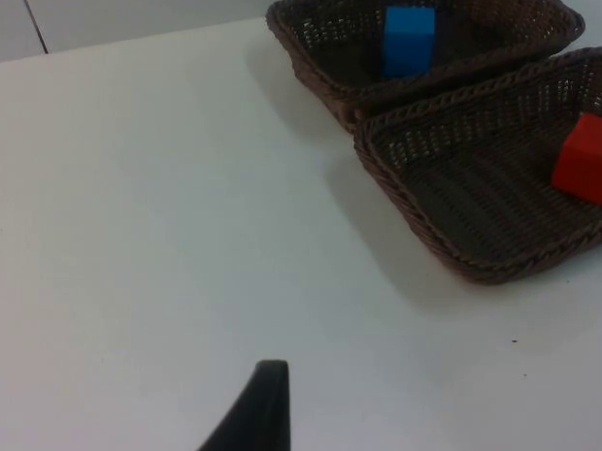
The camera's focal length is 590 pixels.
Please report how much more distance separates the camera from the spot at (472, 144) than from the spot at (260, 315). 10.1 centimetres
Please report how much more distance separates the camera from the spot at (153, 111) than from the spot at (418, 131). 10.1 centimetres
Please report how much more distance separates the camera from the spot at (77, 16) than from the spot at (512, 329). 23.5 centimetres
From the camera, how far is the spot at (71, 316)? 46.5 centimetres
